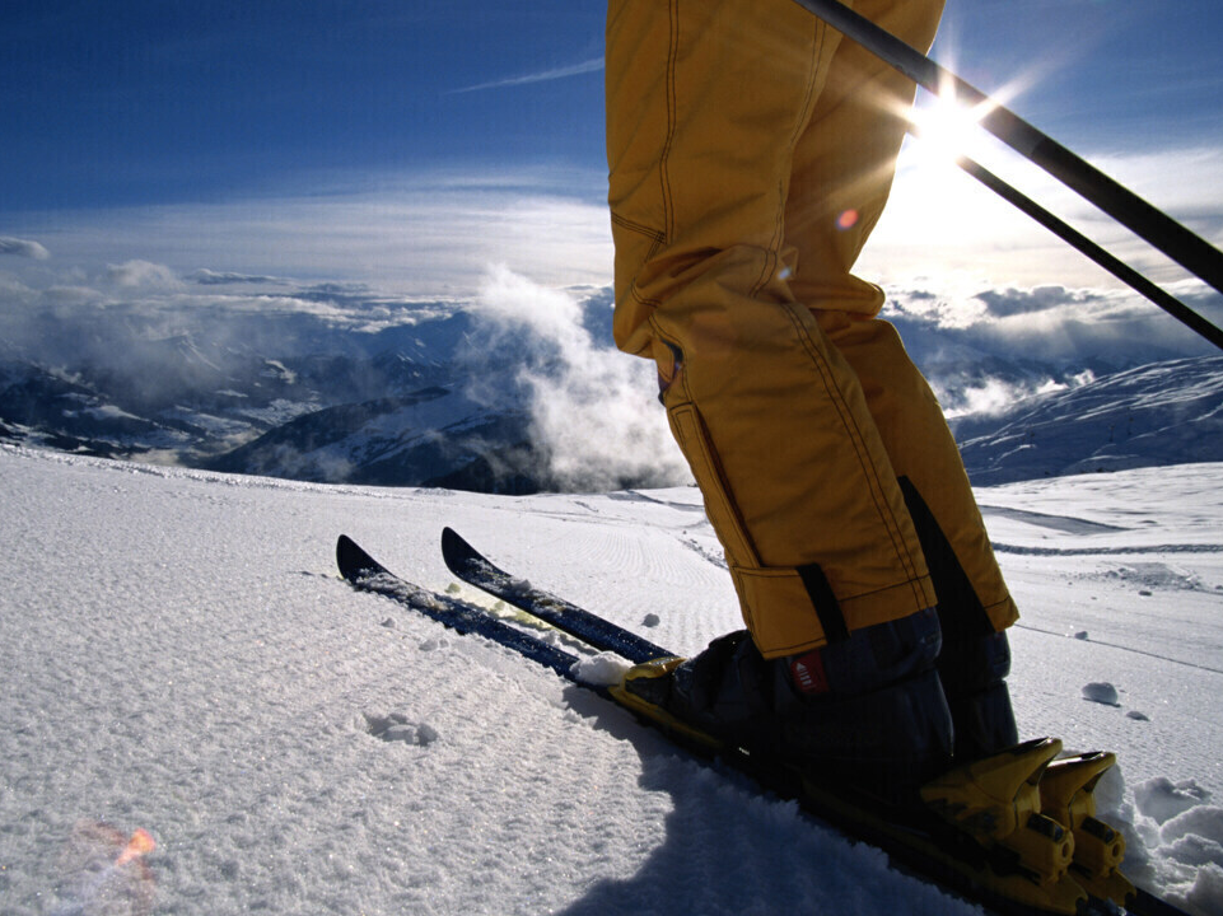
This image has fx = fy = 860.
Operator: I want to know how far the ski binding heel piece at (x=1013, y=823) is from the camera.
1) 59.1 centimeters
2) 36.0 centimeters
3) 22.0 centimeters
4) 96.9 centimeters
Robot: 1) 59.1 centimeters
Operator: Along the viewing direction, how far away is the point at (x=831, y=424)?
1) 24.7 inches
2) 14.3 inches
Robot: 1) 24.7 inches
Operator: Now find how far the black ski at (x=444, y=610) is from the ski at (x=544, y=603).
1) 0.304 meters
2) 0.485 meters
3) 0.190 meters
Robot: 3) 0.190 meters
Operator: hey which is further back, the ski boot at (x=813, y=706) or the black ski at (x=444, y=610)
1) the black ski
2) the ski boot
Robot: 1) the black ski
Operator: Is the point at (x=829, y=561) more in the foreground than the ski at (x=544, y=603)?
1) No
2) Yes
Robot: 2) Yes
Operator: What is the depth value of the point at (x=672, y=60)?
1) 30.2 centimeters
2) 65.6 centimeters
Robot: 2) 65.6 centimeters
